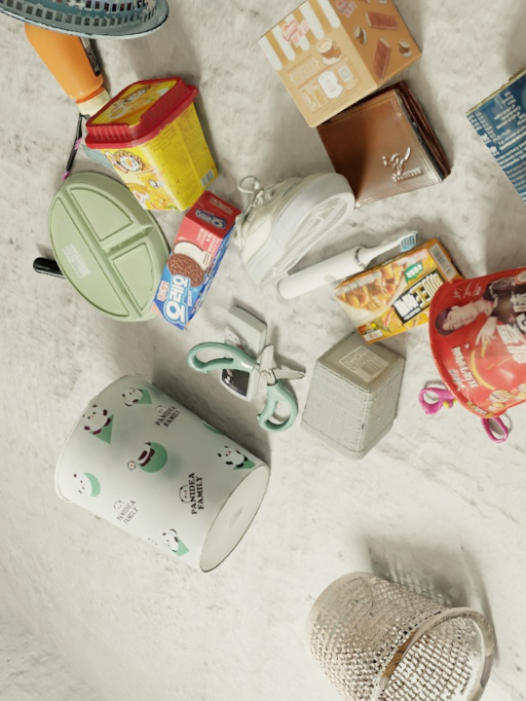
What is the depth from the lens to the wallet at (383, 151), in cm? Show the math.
Edge pixels: (374, 94), (421, 188)
Physical size parallel to the image plane ≈ 10.3 cm
Size in the image = √((421 - 374)² + (188 - 94)²) = 105 px
Focal length ≈ 890 px
Depth = focal length × physical size / size in the image = 890 × 10.3 / 105 = 87.3 cm
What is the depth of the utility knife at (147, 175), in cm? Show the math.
Edge pixels: (81, 150), (215, 176)
Physical size parallel to the image plane ≈ 17.4 cm
Size in the image = √((215 - 81)² + (176 - 150)²) = 136 px
Depth = focal length × physical size / size in the image = 890 × 17.4 / 136 = 113.9 cm
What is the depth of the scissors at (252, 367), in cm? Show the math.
Edge pixels: (187, 362), (298, 408)
Physical size parallel to the image plane ≈ 16.3 cm
Size in the image = √((298 - 187)² + (408 - 362)²) = 120 px
Depth = focal length × physical size / size in the image = 890 × 16.3 / 120 = 120.9 cm
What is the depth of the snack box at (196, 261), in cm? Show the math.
Edge pixels: (218, 196), (168, 322)
Physical size parallel to the image plane ≈ 17.1 cm
Size in the image = √((218 - 168)² + (322 - 196)²) = 136 px
Depth = focal length × physical size / size in the image = 890 × 17.1 / 136 = 111.9 cm
